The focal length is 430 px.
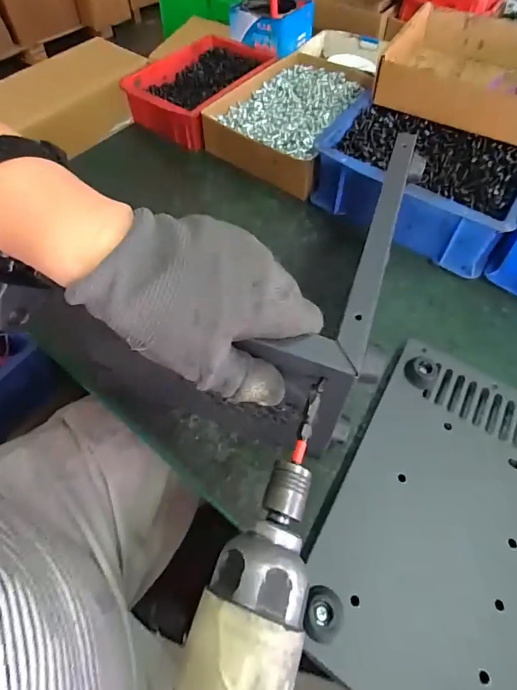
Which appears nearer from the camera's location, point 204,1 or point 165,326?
point 165,326

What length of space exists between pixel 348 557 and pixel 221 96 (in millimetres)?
488

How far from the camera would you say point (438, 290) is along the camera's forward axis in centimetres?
42.6

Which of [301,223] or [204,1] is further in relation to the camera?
[204,1]

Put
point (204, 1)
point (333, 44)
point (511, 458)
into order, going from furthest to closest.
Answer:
point (204, 1)
point (333, 44)
point (511, 458)

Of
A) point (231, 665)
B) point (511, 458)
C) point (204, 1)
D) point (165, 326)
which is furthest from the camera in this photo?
point (204, 1)

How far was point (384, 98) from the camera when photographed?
432mm

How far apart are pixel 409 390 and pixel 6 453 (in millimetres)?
401

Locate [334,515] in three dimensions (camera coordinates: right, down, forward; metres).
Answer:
(0.054, 0.110, 0.331)

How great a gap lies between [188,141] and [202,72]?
0.498 feet

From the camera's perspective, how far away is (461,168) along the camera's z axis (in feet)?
1.39

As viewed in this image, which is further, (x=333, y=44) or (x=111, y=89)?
(x=111, y=89)

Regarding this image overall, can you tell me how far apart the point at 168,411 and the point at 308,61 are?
1.697 ft

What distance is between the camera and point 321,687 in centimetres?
50.3

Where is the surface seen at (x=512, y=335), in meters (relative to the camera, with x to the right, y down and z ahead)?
(0.240, -0.016, 0.406)

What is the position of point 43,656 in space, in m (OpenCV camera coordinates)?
(-0.136, 0.187, 0.326)

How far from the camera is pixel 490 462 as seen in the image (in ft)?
1.11

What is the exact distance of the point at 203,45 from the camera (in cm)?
56.0

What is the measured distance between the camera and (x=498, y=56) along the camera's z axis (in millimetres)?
471

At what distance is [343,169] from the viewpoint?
413 millimetres

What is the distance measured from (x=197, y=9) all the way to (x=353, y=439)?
102.1cm

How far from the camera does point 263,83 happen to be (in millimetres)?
517

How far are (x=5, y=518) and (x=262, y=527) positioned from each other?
300 mm
